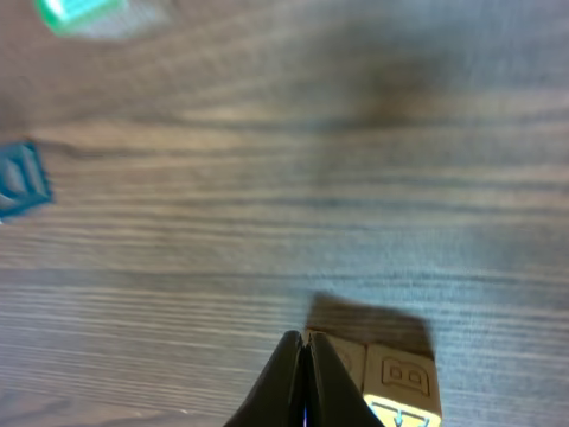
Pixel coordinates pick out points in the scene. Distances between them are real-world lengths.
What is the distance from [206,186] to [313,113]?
5.6 centimetres

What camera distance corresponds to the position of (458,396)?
0.549ft

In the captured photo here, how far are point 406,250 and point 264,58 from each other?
0.297 ft

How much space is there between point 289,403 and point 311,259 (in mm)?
103

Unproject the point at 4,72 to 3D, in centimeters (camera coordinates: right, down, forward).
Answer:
(-12.2, -6.1, 17.2)

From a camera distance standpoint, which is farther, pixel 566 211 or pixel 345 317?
pixel 345 317

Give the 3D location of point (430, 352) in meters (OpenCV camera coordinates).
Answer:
(0.064, 0.060, 0.163)

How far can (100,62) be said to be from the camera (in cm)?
15.8

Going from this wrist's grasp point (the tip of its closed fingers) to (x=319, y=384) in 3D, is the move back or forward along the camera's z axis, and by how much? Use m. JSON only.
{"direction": "back", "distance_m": 0.028}

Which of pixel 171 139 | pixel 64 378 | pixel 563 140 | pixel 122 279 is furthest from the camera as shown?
pixel 64 378

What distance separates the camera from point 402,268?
15.3 cm

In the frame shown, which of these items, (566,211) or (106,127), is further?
(106,127)

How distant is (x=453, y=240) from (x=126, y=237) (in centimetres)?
14.6

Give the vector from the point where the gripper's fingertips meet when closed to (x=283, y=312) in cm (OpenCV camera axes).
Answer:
(-0.5, 1.1, 8.2)

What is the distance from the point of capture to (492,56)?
120 mm

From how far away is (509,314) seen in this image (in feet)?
0.485

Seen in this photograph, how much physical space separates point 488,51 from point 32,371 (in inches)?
11.57

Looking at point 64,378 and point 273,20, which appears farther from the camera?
point 64,378

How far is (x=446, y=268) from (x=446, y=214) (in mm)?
23

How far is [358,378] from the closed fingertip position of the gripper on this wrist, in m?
0.068

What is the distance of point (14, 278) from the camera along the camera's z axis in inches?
8.55

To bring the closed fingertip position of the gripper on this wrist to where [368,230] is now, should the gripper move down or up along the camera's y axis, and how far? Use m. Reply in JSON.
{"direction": "up", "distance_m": 0.028}

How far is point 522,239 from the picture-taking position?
13.6 centimetres

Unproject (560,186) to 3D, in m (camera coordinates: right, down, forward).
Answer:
(0.095, -0.009, 0.127)

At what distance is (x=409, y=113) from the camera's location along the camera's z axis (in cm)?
13.3

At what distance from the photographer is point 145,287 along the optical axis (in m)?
0.194

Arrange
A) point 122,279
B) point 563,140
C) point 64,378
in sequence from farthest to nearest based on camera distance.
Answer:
point 64,378 > point 122,279 > point 563,140
